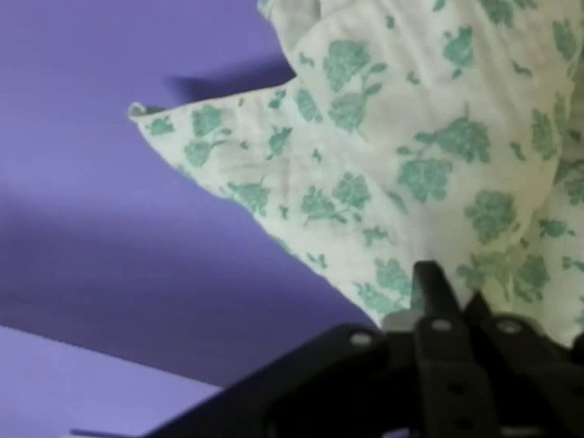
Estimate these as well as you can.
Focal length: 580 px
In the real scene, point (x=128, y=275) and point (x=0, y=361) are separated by 4 inches, point to point.
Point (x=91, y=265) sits 13 inches from the camera.
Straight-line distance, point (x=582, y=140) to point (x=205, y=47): 7 inches.
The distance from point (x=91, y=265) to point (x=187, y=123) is 4 inches.
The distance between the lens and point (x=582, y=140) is 9 inches.
